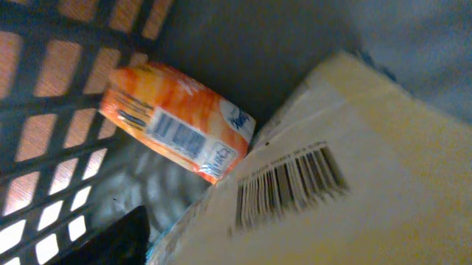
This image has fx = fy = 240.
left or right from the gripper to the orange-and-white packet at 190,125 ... Left
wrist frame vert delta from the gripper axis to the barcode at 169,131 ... 2.2 cm up
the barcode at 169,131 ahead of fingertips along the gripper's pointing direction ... 3.4 cm
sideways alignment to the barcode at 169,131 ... 3.2 cm to the left
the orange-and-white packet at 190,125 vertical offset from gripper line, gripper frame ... 2.5 cm up
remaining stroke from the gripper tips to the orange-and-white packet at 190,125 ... 3.5 cm
